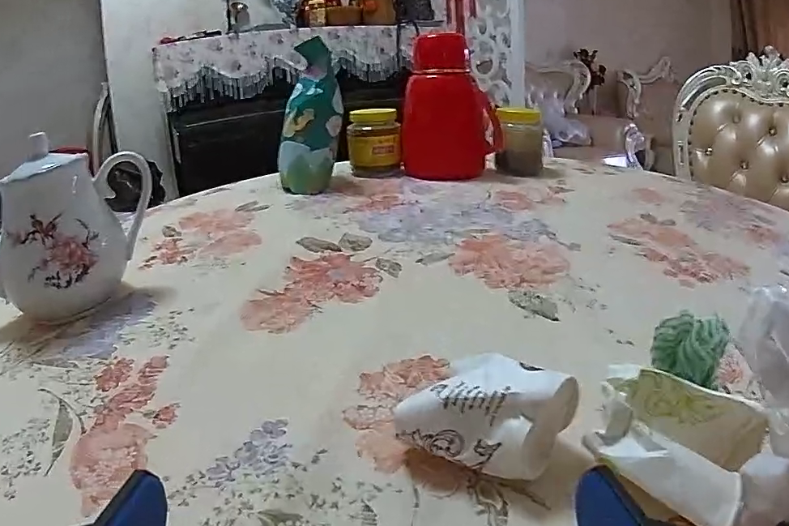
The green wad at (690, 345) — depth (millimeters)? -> Approximately 199 millimeters.
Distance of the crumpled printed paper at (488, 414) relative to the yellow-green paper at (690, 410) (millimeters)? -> Approximately 95 millimeters.
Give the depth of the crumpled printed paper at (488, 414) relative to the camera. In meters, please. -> Approximately 0.208 meters.
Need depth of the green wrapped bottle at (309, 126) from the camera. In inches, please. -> Approximately 26.6 inches.
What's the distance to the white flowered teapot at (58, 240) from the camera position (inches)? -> Approximately 13.7 inches.
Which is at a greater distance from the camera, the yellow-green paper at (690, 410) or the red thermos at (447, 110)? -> The red thermos.
